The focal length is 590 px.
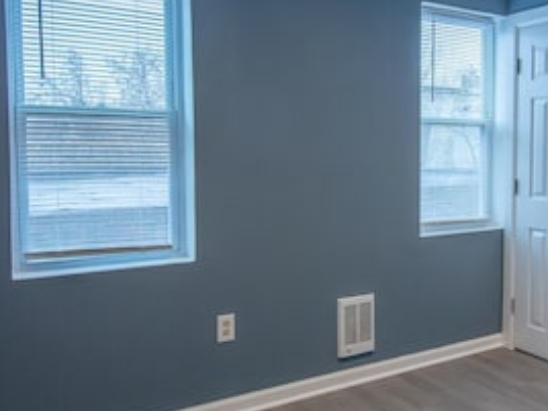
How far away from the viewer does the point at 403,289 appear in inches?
135

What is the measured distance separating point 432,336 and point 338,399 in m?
0.77

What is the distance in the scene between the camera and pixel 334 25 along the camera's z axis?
3.14 metres

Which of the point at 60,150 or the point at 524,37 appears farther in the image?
the point at 524,37

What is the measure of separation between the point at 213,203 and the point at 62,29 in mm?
981

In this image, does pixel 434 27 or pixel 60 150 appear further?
pixel 434 27

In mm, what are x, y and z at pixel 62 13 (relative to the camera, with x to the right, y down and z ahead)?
(-858, -823, 2724)

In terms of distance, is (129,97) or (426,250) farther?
(426,250)

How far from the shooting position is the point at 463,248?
3.60 meters

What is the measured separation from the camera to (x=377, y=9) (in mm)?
3241

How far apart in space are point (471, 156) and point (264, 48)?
62.4 inches

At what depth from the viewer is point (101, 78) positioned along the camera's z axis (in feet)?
9.18

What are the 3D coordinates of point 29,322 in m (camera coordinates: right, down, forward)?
(-0.96, 0.47, 2.70)

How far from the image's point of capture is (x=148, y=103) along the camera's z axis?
2888 mm

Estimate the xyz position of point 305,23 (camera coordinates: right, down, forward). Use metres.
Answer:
(0.19, -0.96, 3.08)

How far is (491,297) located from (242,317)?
171cm

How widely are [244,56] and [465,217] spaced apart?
5.90ft

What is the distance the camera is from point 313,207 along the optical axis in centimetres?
318

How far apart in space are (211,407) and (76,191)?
1.21 metres

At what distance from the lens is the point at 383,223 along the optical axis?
11.0 ft

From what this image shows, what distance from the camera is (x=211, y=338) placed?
3.01m
